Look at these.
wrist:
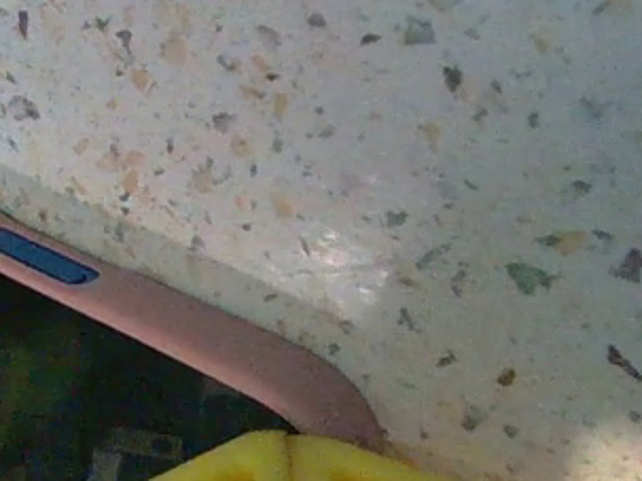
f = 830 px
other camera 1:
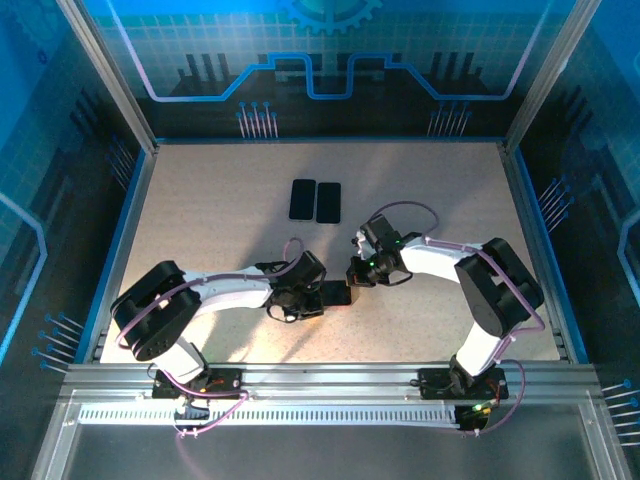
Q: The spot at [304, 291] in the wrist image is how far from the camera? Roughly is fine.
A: 10 centimetres.
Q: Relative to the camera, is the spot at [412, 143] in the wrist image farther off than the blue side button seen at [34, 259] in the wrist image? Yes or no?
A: No.
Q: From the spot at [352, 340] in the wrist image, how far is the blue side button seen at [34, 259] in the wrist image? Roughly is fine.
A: 5 centimetres.
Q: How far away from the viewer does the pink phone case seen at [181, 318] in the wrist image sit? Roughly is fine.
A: 10 centimetres.
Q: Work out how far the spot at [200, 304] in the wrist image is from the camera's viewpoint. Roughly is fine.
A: 11 centimetres.
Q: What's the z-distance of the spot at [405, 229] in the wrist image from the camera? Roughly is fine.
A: 9 centimetres.
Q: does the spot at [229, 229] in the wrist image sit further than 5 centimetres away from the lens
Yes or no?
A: Yes.
